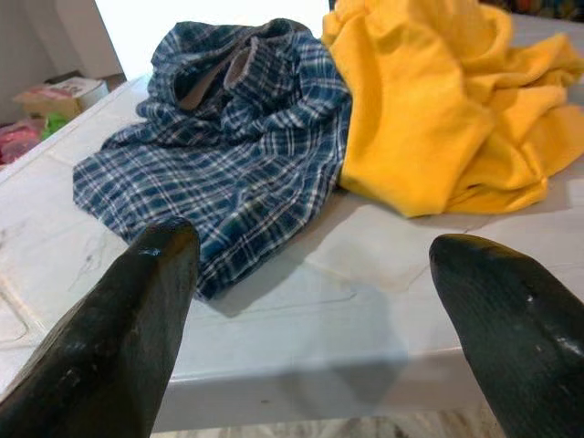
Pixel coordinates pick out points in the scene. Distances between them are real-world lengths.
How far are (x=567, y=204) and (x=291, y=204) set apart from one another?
150 millimetres

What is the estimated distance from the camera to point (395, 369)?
140mm

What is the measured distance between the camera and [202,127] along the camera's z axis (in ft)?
1.035

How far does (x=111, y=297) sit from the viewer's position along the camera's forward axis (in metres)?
0.063

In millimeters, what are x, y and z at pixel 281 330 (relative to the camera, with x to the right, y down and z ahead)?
(-6, 47, 155)

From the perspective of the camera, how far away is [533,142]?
0.217 meters

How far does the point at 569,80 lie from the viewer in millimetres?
280

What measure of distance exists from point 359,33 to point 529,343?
9.02 inches

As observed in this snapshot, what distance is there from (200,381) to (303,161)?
159mm

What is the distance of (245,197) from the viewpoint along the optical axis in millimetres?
201

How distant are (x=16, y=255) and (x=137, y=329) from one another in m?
0.234

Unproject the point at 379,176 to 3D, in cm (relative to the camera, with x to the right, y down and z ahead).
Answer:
(4.9, -2.4, 21.8)

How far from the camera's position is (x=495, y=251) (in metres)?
0.079

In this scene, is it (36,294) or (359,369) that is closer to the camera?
(359,369)

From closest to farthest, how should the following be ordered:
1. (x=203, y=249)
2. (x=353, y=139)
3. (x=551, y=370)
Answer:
(x=551, y=370) < (x=203, y=249) < (x=353, y=139)

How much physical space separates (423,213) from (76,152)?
13.72 inches

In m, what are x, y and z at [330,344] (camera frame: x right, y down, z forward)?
(0.014, 0.050, 0.146)

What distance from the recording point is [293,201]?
21.8 centimetres

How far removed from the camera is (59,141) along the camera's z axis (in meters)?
0.419

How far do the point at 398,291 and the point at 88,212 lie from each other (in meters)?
0.223

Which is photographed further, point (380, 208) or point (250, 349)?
point (380, 208)

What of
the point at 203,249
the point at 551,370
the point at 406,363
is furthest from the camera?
the point at 203,249

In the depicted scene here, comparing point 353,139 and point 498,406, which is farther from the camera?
point 353,139
